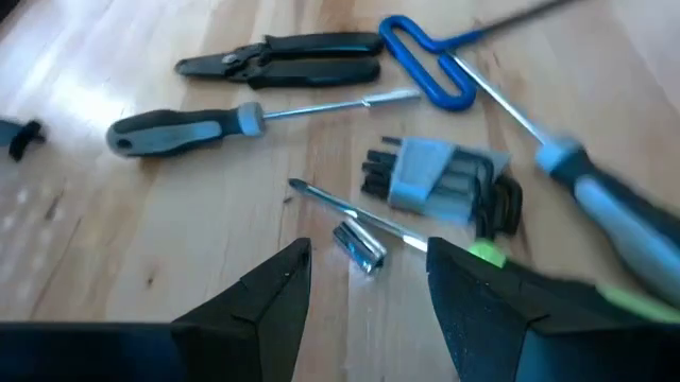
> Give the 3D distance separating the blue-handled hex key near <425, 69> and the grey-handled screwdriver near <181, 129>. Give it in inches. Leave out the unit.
6.4
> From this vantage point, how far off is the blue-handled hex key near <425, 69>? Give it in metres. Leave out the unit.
0.231
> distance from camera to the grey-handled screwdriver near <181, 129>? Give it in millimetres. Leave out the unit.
211
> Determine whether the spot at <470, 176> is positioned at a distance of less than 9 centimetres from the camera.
no
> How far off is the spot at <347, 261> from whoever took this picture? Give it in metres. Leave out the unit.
0.173
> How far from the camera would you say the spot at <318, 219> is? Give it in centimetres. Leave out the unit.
18.8
